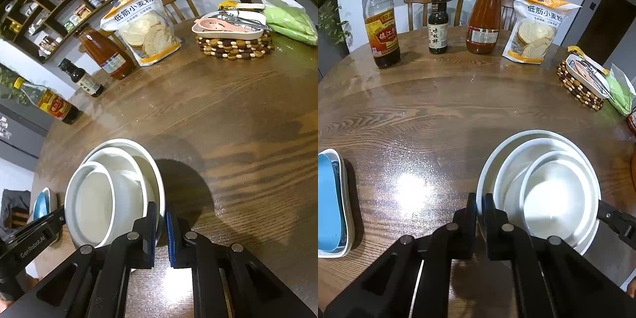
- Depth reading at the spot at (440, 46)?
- Close to 0.258 metres.
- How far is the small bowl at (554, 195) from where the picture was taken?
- Looks like 0.128 metres.
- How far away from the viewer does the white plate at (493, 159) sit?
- 0.125 metres from the camera.
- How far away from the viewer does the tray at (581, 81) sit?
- Its depth is about 0.256 metres.
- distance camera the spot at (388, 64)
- I'd say 0.240 metres.
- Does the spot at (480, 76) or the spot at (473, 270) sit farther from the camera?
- The spot at (480, 76) sits farther back.
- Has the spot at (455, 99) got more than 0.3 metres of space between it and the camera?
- no
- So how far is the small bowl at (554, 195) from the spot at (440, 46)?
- About 0.350 metres apart.
